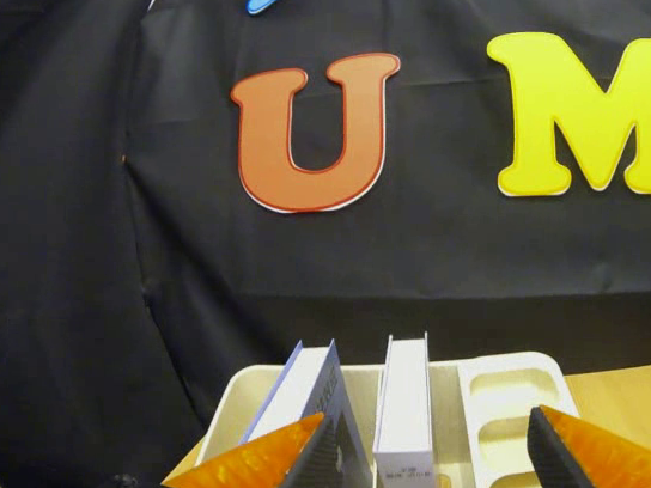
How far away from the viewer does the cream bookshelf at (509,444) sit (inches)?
9.6 inches
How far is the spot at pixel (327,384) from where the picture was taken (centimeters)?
27.8 centimeters
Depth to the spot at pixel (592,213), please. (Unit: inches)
17.7 inches
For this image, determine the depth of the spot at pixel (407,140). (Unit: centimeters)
54.6 centimeters
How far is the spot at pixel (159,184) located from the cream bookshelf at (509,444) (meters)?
0.718 meters
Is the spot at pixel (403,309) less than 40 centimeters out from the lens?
no
